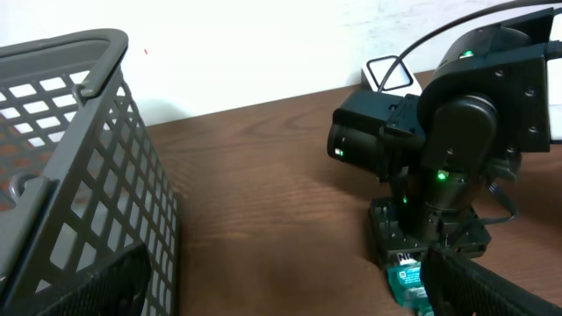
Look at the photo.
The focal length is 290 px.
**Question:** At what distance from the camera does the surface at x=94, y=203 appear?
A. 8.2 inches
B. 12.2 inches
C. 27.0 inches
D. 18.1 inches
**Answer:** A

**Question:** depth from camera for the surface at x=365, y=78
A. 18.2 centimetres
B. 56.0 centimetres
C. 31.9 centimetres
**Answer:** B

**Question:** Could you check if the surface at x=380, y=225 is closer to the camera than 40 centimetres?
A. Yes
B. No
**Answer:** A

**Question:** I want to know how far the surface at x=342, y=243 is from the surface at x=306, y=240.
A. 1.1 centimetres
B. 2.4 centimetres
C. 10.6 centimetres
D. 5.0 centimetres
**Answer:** D

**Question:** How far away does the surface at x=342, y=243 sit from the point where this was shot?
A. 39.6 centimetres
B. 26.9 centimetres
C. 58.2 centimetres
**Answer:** A

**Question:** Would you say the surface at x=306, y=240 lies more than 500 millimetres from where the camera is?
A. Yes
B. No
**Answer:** B

